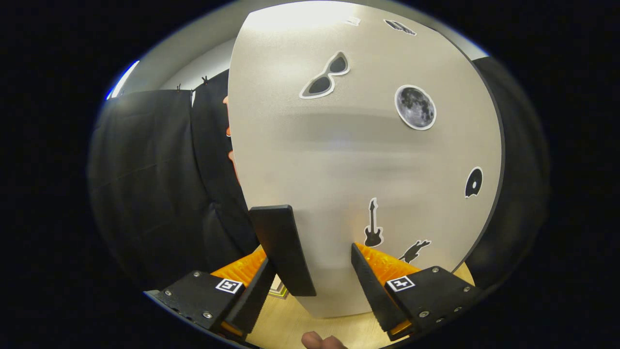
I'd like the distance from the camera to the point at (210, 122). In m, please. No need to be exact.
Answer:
Around 0.71 m.
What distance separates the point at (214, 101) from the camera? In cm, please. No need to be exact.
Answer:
The camera is 68 cm from the point at (214, 101).
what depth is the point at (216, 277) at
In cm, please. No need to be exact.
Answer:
It's 7 cm away.
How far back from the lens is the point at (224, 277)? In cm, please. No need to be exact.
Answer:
8 cm, roughly.
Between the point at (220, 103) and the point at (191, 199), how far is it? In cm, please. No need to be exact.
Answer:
The distance is about 66 cm.
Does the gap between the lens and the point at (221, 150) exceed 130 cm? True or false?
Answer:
false
